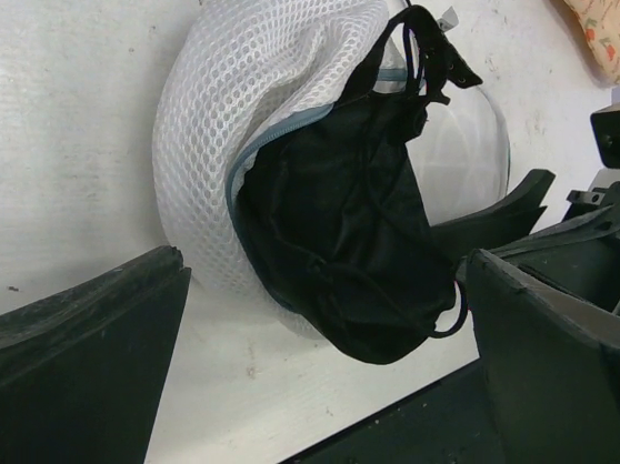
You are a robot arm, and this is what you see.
Question: In which lateral direction, left or right, does the bag at (353, 269) sit relative to the gripper?
Answer: right

Question: Tool tip moves 2.7 inches along its heading. Still short of the bag at (353, 269) afterwards?
Answer: nope

